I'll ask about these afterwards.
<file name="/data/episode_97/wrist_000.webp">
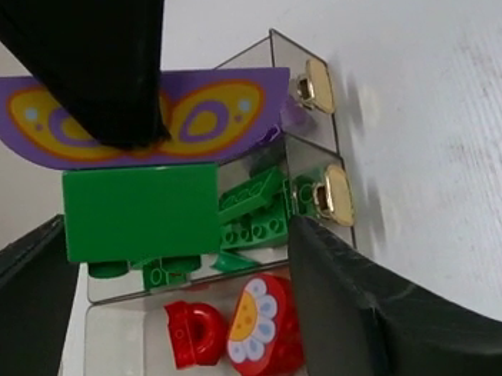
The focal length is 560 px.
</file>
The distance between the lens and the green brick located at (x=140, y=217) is 0.112 metres.
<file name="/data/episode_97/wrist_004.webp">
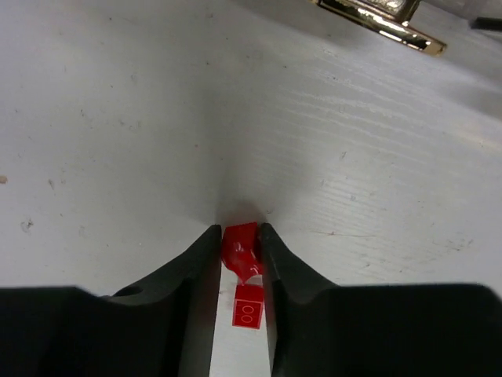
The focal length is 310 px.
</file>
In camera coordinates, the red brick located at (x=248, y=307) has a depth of 0.167 metres.
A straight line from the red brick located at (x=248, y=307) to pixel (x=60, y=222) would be 0.109 metres long.
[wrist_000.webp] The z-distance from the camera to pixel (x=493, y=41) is 0.347 metres.
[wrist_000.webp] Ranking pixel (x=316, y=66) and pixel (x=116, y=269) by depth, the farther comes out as pixel (x=316, y=66).
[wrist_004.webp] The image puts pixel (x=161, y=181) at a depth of 0.141 metres.
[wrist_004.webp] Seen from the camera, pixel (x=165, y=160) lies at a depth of 0.136 metres.
